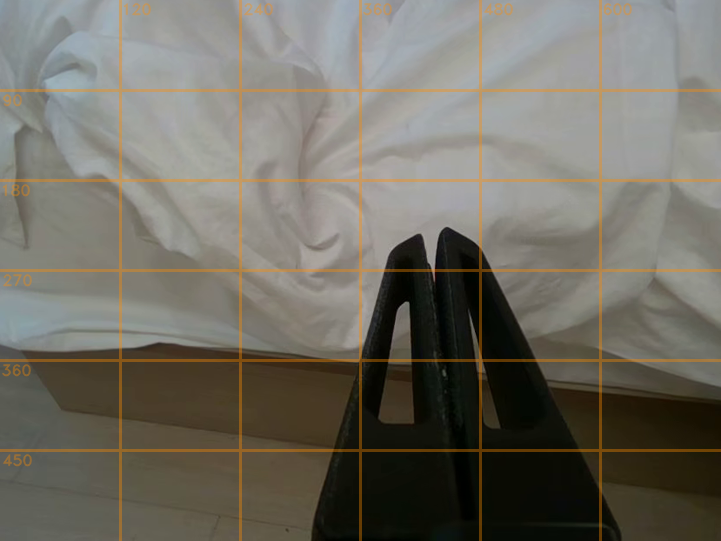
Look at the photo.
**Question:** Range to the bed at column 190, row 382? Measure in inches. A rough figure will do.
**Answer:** Approx. 31 inches

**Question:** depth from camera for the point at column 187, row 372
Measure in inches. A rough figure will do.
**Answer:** Approx. 31 inches

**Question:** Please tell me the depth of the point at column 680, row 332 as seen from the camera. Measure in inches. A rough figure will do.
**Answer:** Approx. 18 inches

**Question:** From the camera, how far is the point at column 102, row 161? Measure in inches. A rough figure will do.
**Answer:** Approx. 14 inches

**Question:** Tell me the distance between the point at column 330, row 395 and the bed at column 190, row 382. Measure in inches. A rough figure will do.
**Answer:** Approx. 8 inches

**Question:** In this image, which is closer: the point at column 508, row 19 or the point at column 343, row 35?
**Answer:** The point at column 508, row 19

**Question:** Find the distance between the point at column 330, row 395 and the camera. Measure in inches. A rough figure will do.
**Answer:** Approx. 29 inches

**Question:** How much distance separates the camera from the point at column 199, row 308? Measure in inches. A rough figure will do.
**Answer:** Approx. 25 inches

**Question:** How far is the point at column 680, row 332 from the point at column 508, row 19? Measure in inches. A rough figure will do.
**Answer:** Approx. 11 inches

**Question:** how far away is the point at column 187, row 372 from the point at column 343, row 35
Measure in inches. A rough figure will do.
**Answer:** Approx. 20 inches

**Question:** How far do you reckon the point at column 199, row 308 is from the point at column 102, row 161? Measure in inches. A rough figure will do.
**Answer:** Approx. 12 inches

